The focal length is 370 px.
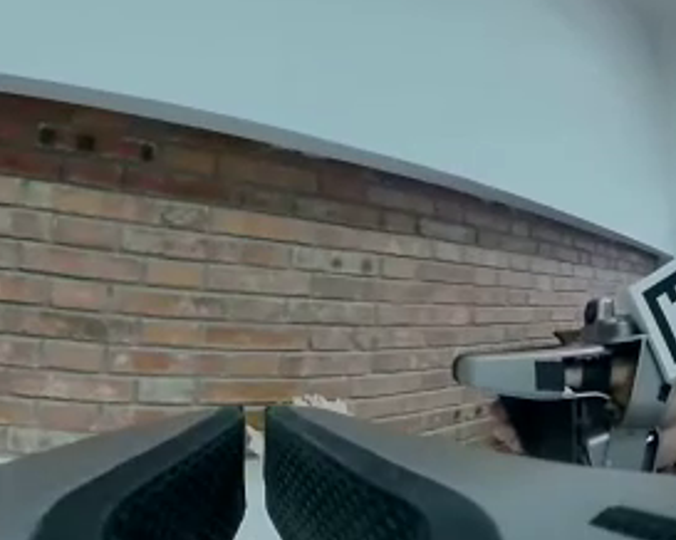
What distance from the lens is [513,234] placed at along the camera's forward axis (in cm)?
125.5

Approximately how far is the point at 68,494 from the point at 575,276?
1806 mm

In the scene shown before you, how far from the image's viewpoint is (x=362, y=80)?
72.9 cm

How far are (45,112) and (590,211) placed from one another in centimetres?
165.8

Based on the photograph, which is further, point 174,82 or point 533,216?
point 533,216

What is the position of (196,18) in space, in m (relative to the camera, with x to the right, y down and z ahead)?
(-0.230, -0.443, 0.534)

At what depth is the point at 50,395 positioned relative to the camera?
546 mm

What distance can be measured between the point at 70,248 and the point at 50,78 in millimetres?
306

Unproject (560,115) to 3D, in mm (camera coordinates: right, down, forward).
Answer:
(792, -506, 1197)

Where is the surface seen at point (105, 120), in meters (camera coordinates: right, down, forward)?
(-0.433, -0.284, 0.580)

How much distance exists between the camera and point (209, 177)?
27.59 inches

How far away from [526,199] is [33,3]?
125.4cm

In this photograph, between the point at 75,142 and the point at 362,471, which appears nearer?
the point at 362,471

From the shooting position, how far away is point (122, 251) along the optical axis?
2.016 feet

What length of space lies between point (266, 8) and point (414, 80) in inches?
14.84

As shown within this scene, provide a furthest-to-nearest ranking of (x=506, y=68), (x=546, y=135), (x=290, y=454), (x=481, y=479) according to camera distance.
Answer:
1. (x=546, y=135)
2. (x=506, y=68)
3. (x=290, y=454)
4. (x=481, y=479)

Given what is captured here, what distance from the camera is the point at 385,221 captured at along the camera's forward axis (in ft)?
3.10

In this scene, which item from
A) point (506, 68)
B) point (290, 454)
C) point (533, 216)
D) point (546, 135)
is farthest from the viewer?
point (533, 216)

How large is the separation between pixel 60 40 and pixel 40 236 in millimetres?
348

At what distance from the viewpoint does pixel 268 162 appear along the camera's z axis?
77.1 centimetres

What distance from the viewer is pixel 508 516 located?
0.06 meters

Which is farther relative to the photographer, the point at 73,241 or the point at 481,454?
the point at 73,241

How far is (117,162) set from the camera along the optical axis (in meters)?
0.60
